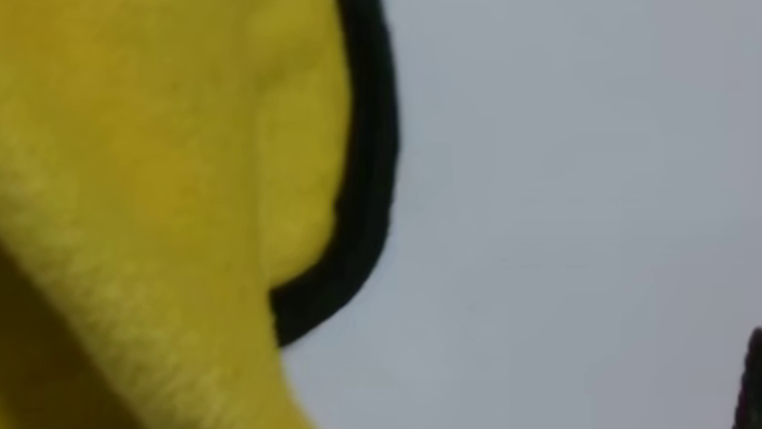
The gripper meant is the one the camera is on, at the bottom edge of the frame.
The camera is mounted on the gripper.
Is the separation between the towel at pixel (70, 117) and the tool tip below 10 cm? Answer: yes
